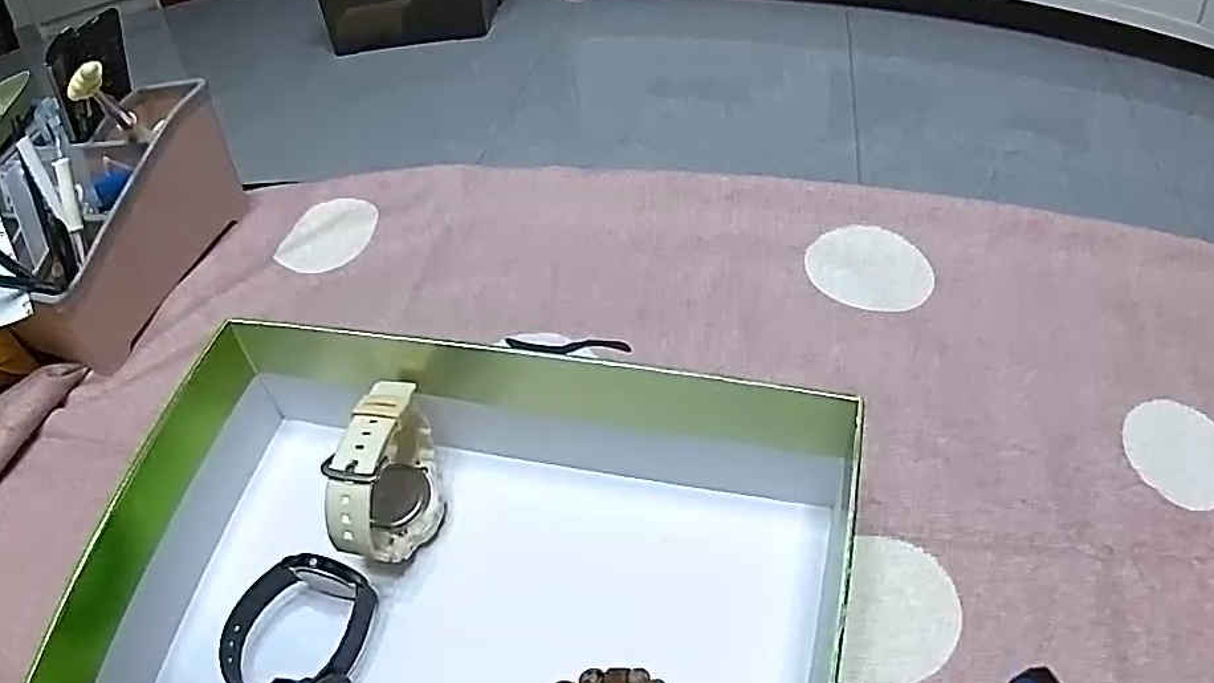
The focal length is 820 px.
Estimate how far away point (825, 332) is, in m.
0.41
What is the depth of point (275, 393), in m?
0.36
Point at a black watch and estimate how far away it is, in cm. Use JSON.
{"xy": [313, 572], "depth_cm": 29.9}
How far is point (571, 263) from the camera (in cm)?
44.2
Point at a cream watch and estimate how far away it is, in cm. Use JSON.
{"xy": [379, 458], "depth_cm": 29.8}
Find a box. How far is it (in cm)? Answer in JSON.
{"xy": [665, 524], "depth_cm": 34.1}
